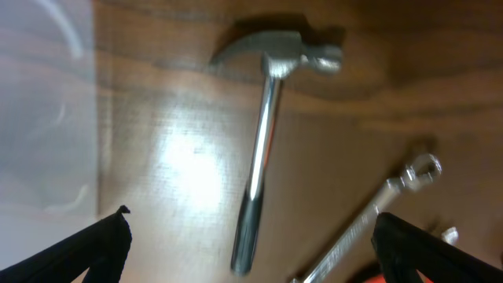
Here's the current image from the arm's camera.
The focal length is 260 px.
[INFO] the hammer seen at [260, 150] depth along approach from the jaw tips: 7.5 cm.
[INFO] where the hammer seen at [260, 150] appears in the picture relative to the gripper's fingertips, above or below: Above.
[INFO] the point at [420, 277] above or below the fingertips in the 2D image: Below.
